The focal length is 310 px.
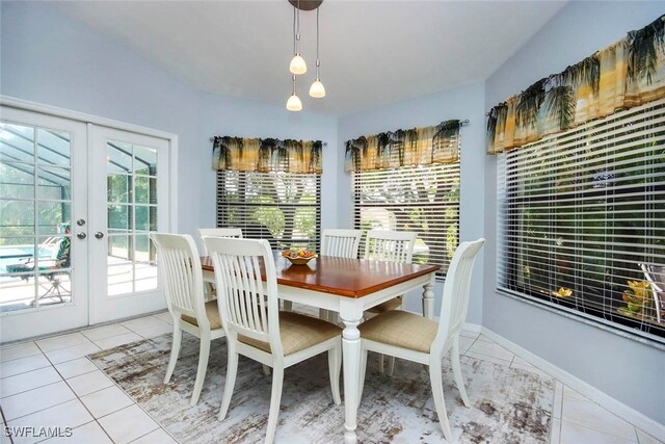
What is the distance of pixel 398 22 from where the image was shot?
2344 millimetres

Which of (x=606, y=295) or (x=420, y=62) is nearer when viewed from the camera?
(x=606, y=295)

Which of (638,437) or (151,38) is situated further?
(151,38)

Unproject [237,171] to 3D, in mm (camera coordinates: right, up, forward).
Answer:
(-1197, 641, 3889)

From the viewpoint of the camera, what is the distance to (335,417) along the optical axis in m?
1.67

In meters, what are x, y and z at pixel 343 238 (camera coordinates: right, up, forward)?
(0.10, -0.16, 2.93)

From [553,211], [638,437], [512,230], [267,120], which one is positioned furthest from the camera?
[267,120]

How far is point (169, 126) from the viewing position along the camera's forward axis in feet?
11.2

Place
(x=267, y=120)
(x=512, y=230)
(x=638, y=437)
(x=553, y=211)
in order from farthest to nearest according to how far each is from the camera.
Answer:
(x=267, y=120) > (x=512, y=230) > (x=553, y=211) > (x=638, y=437)

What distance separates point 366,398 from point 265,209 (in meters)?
2.73

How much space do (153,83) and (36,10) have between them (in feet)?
3.09

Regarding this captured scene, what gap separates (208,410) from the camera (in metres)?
1.72

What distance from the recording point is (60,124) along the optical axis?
2725 millimetres

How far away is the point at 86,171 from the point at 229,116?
5.33 feet

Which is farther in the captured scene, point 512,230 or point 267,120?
point 267,120

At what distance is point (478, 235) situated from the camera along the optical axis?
3125 mm

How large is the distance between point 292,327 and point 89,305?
94.5 inches

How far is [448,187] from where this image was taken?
337cm

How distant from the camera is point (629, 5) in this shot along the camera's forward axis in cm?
170

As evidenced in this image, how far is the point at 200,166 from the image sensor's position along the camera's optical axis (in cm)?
371

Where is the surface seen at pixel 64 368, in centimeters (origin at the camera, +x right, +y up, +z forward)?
(-186, -102, 215)

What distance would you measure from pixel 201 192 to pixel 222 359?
2116 mm

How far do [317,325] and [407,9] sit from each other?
2.24 metres
